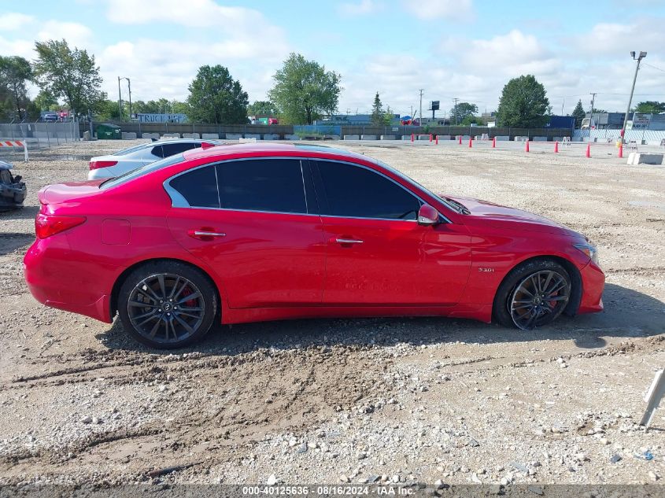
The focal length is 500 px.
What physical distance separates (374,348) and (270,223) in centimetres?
147

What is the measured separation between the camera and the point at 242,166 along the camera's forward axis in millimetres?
4488

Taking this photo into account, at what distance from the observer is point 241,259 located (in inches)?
169

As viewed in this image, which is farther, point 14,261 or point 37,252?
point 14,261

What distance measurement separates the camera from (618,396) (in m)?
3.77

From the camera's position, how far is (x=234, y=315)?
446 cm

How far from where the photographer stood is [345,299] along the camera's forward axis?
15.0 ft

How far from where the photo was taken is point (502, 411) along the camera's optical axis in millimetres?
3564

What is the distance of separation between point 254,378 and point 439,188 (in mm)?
12673

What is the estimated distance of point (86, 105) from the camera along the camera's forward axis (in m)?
70.2

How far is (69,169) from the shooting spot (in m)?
20.1

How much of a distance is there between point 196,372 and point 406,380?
170 centimetres

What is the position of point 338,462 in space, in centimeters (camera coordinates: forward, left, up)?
(300, -3, -128)

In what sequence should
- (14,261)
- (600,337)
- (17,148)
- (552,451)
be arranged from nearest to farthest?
(552,451) < (600,337) < (14,261) < (17,148)

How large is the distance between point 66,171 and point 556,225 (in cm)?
1933

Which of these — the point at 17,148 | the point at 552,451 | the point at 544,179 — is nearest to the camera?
the point at 552,451

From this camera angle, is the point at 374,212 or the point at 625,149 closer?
the point at 374,212

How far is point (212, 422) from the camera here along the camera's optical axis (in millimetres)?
3391

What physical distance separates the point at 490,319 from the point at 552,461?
2013mm

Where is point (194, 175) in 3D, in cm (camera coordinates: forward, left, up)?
(440, 121, 65)

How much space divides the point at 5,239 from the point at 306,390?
22.9ft

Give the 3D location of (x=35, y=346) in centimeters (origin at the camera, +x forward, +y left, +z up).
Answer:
(446, 265, -87)

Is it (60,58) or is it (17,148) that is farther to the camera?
(60,58)
